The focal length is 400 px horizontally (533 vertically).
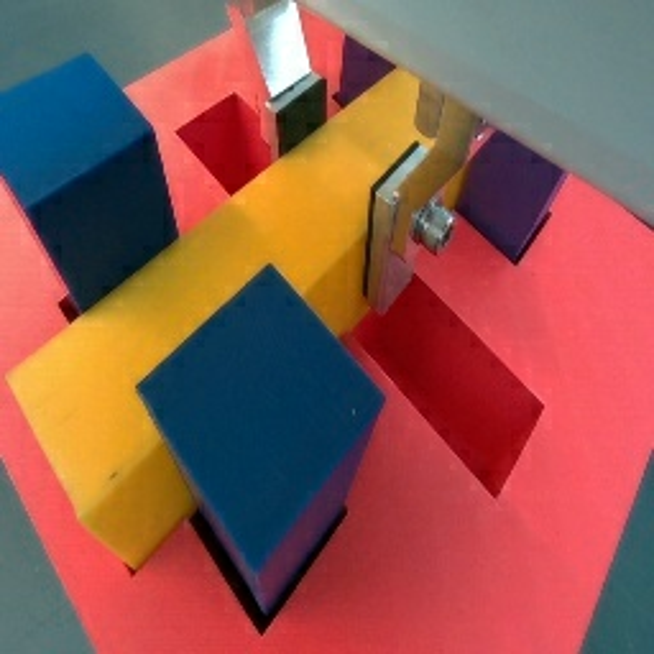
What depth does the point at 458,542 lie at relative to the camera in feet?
0.376

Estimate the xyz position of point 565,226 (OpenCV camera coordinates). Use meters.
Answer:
(0.108, -0.033, 0.173)

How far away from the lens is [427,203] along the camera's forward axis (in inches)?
4.21

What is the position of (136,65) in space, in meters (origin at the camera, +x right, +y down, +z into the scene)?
(-0.126, -0.135, 0.271)

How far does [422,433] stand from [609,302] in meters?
0.094

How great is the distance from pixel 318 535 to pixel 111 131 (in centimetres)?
8.3

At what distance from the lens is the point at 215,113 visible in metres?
0.185

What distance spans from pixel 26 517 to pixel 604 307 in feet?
0.772

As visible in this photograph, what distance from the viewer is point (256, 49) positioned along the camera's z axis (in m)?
0.119

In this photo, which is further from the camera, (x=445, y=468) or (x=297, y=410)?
(x=445, y=468)

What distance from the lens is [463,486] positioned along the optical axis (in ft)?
0.399

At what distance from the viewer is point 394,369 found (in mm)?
193

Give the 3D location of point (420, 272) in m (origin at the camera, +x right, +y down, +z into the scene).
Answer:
(0.039, -0.016, 0.155)

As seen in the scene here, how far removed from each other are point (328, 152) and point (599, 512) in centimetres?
12.1

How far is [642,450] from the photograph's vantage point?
0.132m

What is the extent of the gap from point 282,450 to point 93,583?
0.238ft

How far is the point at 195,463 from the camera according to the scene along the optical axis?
0.204ft

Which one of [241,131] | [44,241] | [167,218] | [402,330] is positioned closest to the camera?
[44,241]

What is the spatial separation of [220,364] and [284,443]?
0.61 inches

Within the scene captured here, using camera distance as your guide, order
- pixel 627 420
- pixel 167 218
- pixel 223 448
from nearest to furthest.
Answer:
pixel 223 448 < pixel 167 218 < pixel 627 420

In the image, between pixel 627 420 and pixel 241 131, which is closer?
pixel 627 420

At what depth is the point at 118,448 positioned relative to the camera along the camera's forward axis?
85 mm

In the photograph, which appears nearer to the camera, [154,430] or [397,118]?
[154,430]
